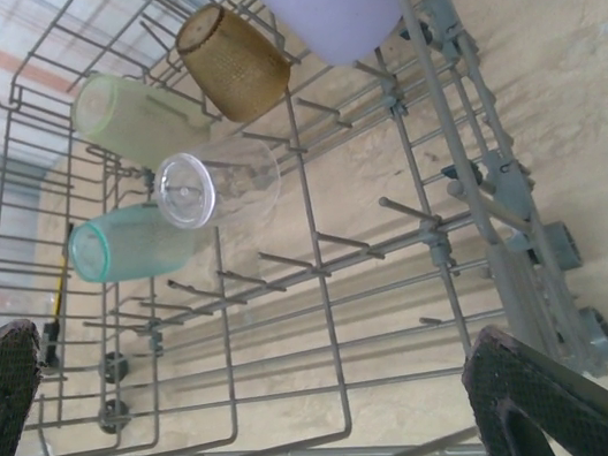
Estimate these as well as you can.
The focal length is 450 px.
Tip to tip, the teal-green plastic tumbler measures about 12 centimeters.
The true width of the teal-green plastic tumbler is 7 centimeters.
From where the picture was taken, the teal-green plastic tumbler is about 40 centimeters away.
